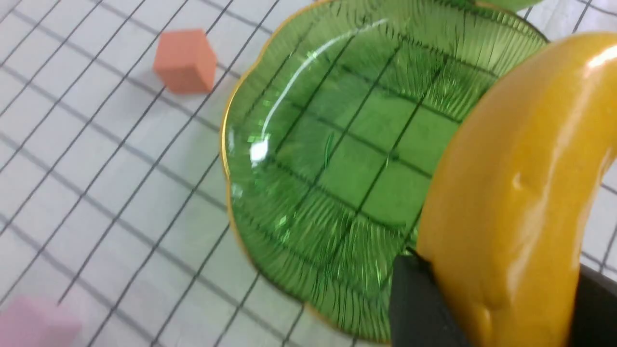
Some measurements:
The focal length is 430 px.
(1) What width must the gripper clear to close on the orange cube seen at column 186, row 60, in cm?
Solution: 5.1 centimeters
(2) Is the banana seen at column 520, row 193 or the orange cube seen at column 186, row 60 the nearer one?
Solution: The banana
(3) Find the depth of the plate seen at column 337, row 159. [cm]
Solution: 32.8 centimeters
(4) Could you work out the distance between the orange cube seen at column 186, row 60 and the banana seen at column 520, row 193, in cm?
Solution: 29.6 centimeters
